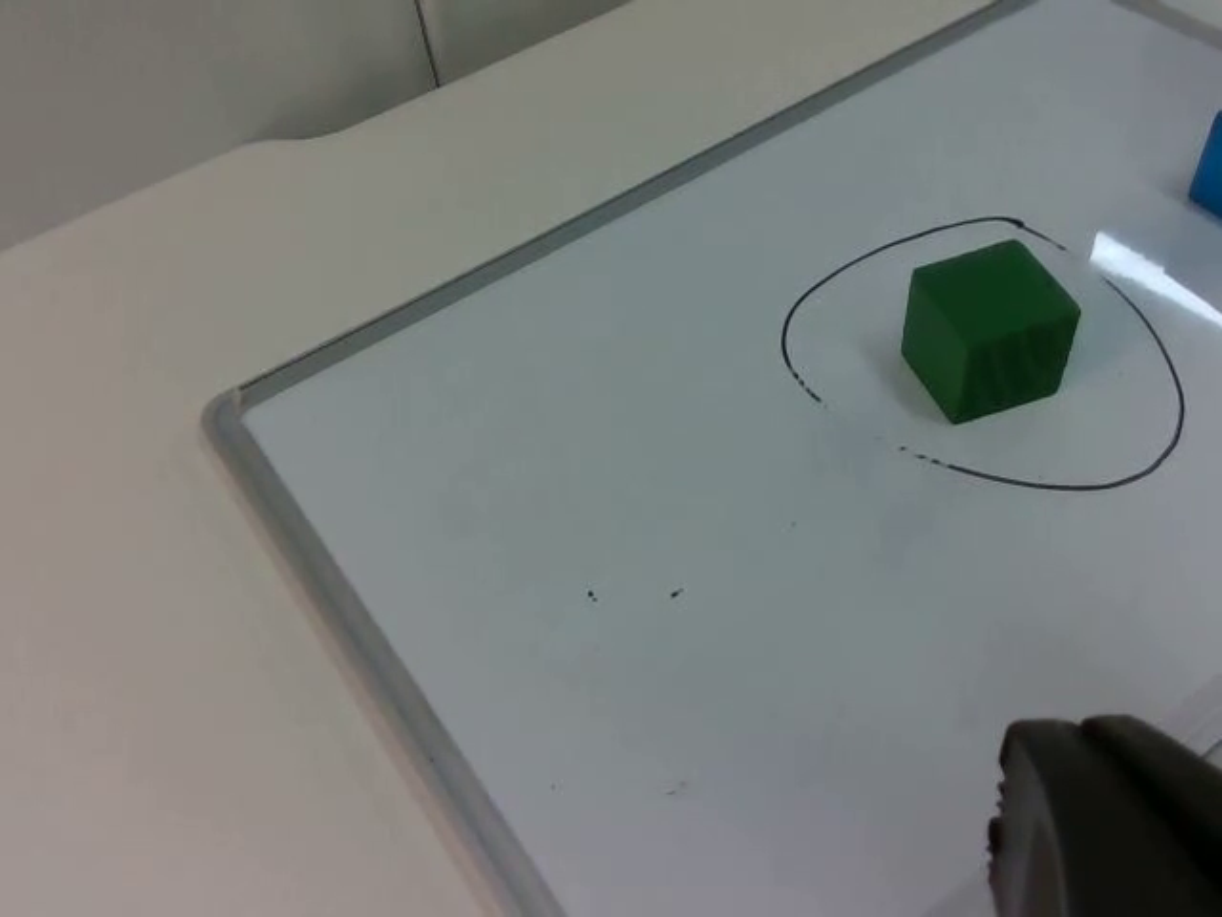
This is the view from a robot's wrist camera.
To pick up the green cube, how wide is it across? The green cube: about 74 mm.
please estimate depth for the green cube 463 mm or so.
